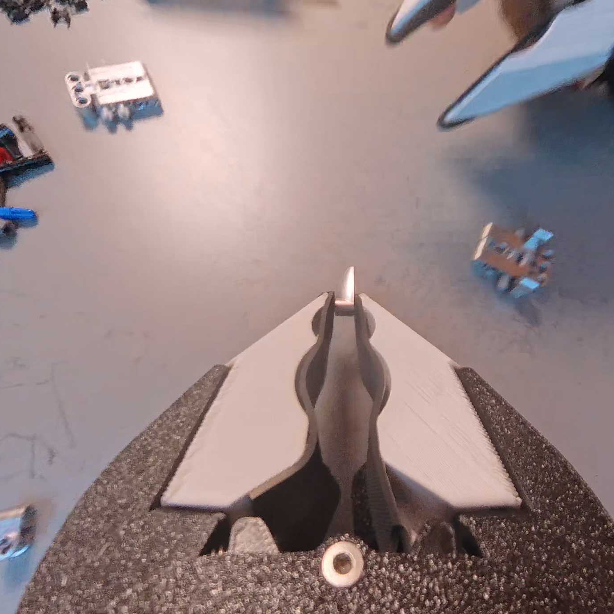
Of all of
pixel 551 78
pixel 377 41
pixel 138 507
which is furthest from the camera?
pixel 377 41

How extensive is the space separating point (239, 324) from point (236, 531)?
0.114 metres

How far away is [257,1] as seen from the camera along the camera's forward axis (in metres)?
0.257

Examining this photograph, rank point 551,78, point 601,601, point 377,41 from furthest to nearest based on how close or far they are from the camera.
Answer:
point 377,41 > point 551,78 > point 601,601

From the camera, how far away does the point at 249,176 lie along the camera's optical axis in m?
0.201

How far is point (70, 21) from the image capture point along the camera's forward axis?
0.780 ft

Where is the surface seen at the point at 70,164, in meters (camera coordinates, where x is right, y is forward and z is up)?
(-0.113, 0.198, 0.068)

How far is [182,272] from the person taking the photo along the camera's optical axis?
0.176 meters

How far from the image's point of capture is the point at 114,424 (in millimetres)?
148

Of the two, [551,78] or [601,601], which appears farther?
[551,78]

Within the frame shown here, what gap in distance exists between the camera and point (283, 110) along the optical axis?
22.0 centimetres

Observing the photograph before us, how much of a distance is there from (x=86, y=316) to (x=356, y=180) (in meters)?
0.147

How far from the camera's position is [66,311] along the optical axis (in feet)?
0.546

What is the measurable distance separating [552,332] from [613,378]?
37mm

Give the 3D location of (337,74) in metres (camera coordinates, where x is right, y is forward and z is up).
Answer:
(0.021, 0.234, 0.142)

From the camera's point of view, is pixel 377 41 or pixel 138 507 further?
pixel 377 41

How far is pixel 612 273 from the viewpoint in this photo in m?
0.185

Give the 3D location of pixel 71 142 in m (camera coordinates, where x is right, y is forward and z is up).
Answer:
(-0.115, 0.203, 0.080)

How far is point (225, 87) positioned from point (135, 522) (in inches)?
9.03

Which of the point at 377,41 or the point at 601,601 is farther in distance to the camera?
the point at 377,41

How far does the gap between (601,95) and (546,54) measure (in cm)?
17.1

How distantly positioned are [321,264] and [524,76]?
0.366 ft

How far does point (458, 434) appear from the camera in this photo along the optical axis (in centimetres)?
7.2
